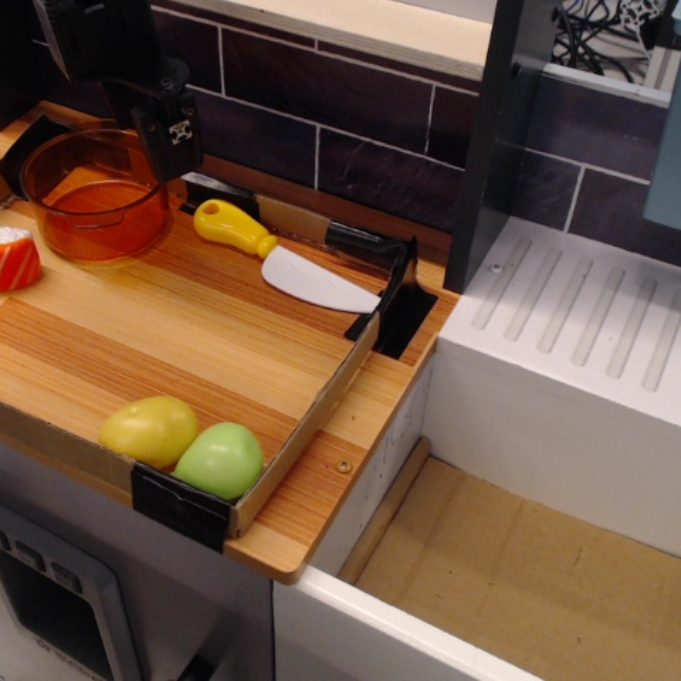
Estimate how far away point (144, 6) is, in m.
0.400
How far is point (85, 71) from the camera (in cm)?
40.8
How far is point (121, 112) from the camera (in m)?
0.480
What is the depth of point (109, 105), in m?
0.474
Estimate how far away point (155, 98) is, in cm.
40.9
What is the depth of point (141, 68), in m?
0.407
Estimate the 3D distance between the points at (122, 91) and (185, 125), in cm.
8.1
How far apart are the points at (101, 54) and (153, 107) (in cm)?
3.4
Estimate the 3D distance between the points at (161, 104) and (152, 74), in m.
0.014
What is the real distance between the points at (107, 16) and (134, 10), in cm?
1.3
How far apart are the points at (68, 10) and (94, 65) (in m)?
0.030
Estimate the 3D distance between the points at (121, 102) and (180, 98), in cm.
7.7
